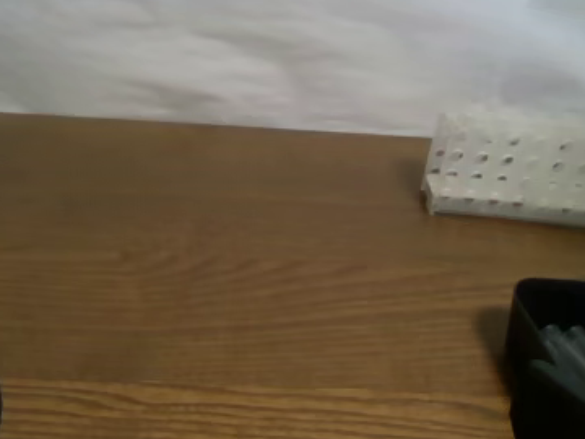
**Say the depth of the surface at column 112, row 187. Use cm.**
Approximately 47.9 centimeters.

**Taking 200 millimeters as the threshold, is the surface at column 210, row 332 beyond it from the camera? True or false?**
True.

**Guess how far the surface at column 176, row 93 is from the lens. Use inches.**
Looks like 23.7 inches.

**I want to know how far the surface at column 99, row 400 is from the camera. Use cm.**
Roughly 29.1 centimeters from the viewpoint.

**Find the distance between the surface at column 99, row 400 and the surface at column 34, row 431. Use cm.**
3.6 centimeters or so.

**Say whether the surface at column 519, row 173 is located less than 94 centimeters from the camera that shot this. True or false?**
True.

